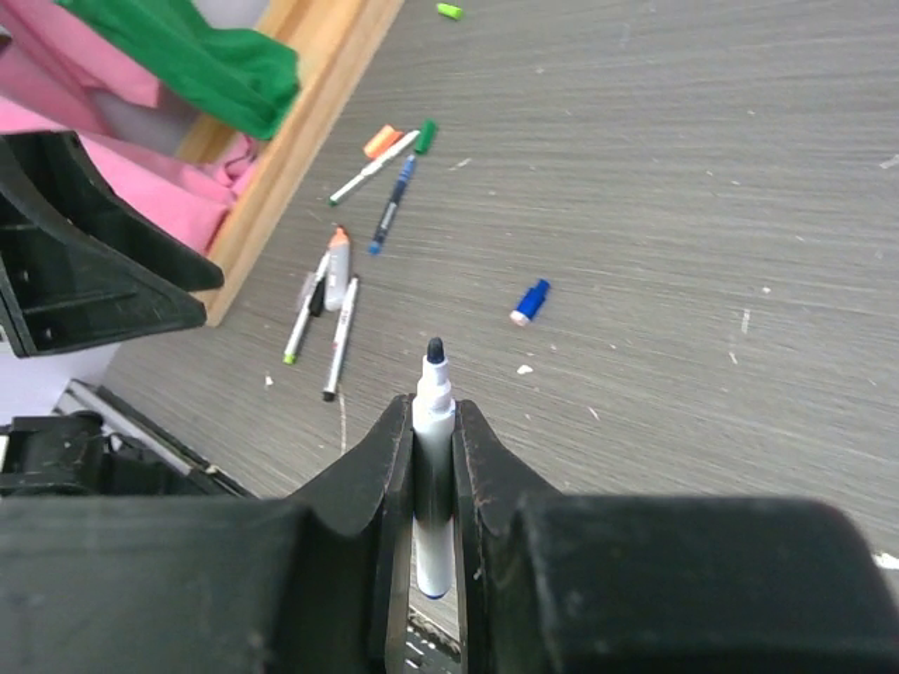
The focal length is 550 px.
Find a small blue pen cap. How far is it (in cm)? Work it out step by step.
Location: (531, 301)
Edge pixels: (516, 323), (547, 281)
Apparent size = √((547 - 516)² + (323 - 281)²) = 52 px
Actual size ≈ 4.2 cm
Depth = focal length × actual size / apparent size = 550 × 4.2 / 52 = 44.4 cm
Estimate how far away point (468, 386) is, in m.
0.439
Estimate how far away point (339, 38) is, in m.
0.688
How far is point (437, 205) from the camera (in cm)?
54.2
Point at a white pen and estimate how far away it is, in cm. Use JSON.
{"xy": [342, 336], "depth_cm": 52.5}
